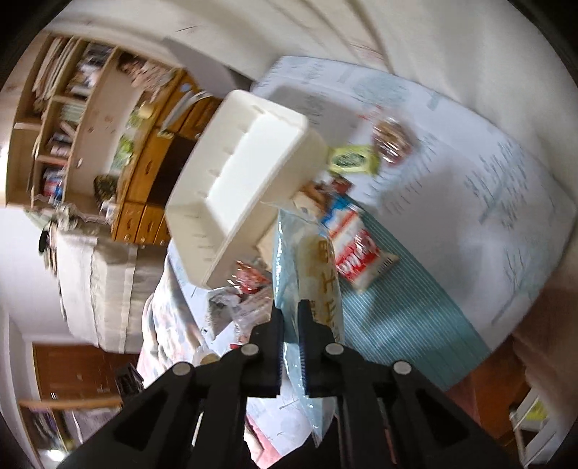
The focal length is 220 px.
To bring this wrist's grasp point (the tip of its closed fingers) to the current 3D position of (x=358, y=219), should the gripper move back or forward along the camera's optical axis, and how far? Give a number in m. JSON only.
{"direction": "forward", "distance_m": 0.120}

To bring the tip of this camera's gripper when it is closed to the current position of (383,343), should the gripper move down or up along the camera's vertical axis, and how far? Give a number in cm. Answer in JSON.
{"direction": "down", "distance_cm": 8.3}

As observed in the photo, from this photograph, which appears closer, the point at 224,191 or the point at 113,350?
the point at 224,191

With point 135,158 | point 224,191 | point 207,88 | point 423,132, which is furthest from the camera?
point 135,158

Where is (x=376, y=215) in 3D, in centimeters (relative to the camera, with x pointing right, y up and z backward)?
(10.9, 4.0, -26.1)

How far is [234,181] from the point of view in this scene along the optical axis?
1.434ft

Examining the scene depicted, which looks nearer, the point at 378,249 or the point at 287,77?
the point at 378,249

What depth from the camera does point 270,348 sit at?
0.274ft

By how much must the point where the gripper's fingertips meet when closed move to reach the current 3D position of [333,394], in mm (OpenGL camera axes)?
(14, -15, 64)

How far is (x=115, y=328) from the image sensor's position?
5.038ft

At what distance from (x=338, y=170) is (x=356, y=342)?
23.0cm

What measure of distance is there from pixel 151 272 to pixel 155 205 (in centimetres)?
52.7

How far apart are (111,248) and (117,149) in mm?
761

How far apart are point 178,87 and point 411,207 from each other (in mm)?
1208

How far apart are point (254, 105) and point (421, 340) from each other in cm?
49.3

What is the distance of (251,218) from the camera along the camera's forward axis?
0.935ft

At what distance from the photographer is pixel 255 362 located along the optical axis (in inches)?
2.99

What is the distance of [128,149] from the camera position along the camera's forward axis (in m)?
1.033

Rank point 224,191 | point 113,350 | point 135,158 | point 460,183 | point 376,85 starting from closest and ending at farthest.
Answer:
point 460,183 → point 376,85 → point 224,191 → point 135,158 → point 113,350

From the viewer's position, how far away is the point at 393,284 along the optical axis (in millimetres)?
243

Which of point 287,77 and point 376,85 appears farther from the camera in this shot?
point 287,77

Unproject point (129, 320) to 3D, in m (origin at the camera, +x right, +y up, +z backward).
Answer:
(-1.490, -0.674, -1.575)

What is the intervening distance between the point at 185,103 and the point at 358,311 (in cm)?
107.5

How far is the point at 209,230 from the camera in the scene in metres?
0.474

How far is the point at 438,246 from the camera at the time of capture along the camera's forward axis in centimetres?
21.2

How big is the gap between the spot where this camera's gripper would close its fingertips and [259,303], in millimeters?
183

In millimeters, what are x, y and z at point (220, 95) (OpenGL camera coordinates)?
(-298, 659, -757)
